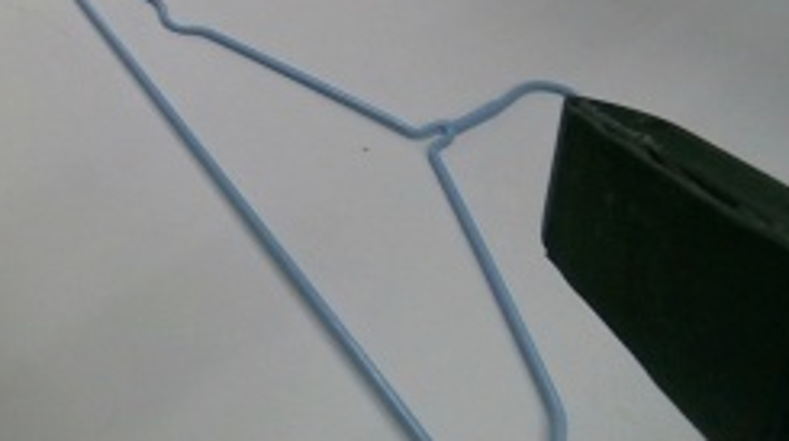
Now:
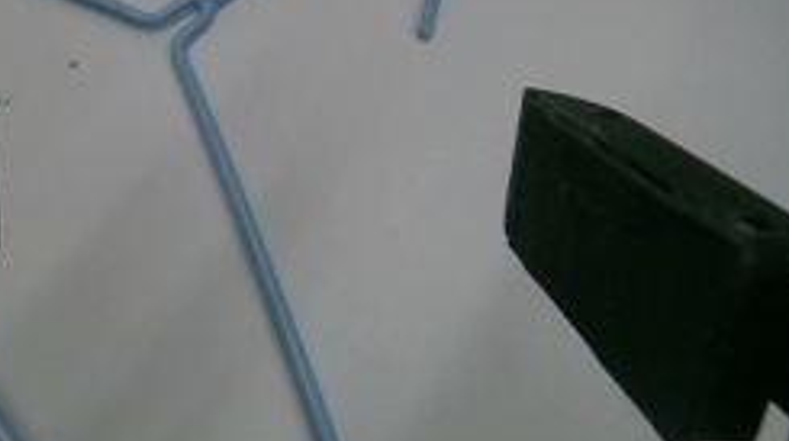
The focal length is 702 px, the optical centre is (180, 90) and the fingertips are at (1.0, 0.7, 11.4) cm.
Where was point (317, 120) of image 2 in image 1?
[526, 209]
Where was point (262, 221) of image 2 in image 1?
[494, 259]
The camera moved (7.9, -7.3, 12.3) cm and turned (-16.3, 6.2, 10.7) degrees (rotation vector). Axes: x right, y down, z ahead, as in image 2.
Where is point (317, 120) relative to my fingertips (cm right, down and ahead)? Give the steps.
Match in image 1: (526, 209)
Lens distortion: small
Without the rotation = (526, 209) rotated by (16.3, -6.2, -10.7) degrees = (434, -49)
Parallax in y = -49 - 120 = -169 px
Pixels from centre = -49 - 90 = -139 px
Depth = (focal length × move down - pixels from centre × move ahead) / parallax = (702 × (-7.3) - (-139) × 12.3) / (-169) = (-5124.6 - (-1709.7)) / (-169) = -3414.9 / (-169) = 20.2 cm
Right of the camera = (x - centre x) × depth / focal length = (317 - 180) × 20.2 / 702 = 3.9 cm
Down from the camera = (y - centre y) × depth / focal length = (120 - 90) × 20.2 / 702 = 0.9 cm
From the fingertips = (right, down, depth) - fingertips = (3.9, 0.9, 20.2) - (1.0, 0.7, 11.4) = (2.9, 0.2, 8.8) cm
Would the fingertips close on that exact spot? no
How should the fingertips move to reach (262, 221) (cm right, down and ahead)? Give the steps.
Match in image 1: (494, 259)
Lens distortion: small
Without the rotation = (494, 259) rotated by (16.3, -6.2, -10.7) degrees = (409, 4)
Parallax in y = 4 - 221 = -217 px
Pixels from centre = 4 - 90 = -86 px
Depth = (focal length × move down - pixels from centre × move ahead) / parallax = (702 × (-7.3) - (-86) × 12.3) / (-217) = (-5124.6 - (-1057.8)) / (-217) = -4066.8 / (-217) = 18.7 cm
Right of the camera = (x - centre x) × depth / focal length = (262 - 180) × 18.7 / 702 = 2.2 cm
Down from the camera = (y - centre y) × depth / focal length = (221 - 90) × 18.7 / 702 = 3.5 cm
From the fingertips = (right, down, depth) - fingertips = (2.2, 3.5, 18.7) - (1.0, 0.7, 11.4) = (1.2, 2.8, 7.3) cm
Would the fingertips close on that exact spot? no
